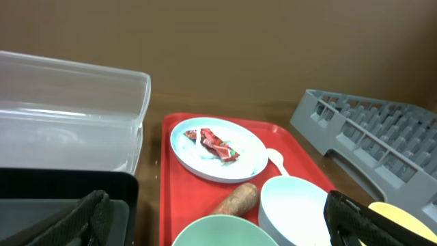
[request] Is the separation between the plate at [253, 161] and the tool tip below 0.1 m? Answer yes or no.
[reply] no
